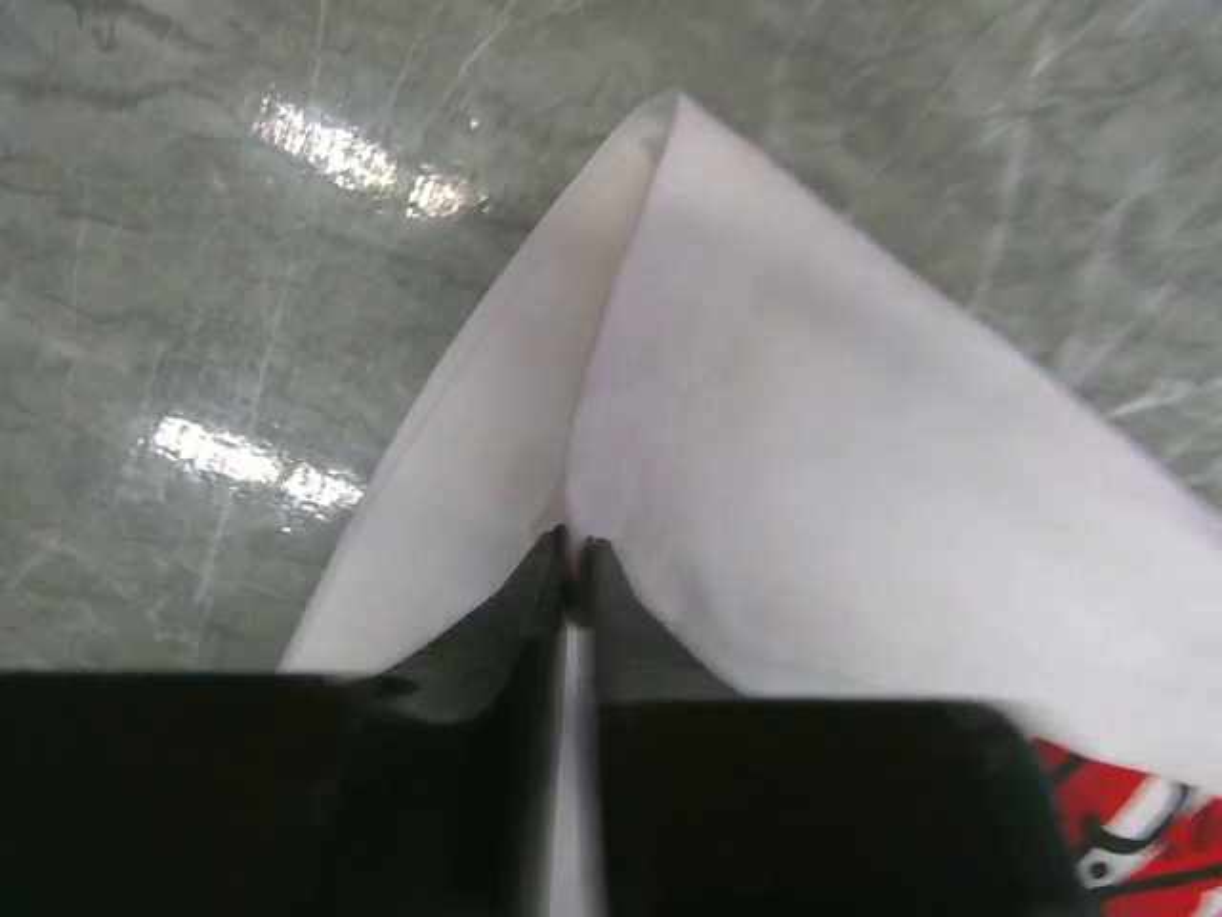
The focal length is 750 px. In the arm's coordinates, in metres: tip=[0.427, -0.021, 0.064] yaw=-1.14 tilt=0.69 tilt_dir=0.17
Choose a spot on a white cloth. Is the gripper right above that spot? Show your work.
White cloth: pixel (860, 505)
Spot straight below the gripper: (547, 490)
Offset right in the image ≈ 0.087 m
Offset up in the image ≈ -0.006 m
Image right, in the arm's axes = (cos(yaw), sin(yaw)) = (cos(-1.14), sin(-1.14)) = (0.418, -0.909)
Image up, in the arm's axes = (-sin(yaw), cos(yaw)) = (0.909, 0.418)
Move = offset right × image right + offset up × image up = 0.087 × (0.418, -0.909) + (-0.006) × (0.909, 0.418) = (0.031, -0.082) m
Goal = tip + move = (0.427, -0.021) + (0.031, -0.082) = (0.458, -0.103) m
Length of the move = √(0.031² + (-0.082)²) = 0.088 m
Lined up (within 0.02 m)? 0.088 ≥ 0.02, so no
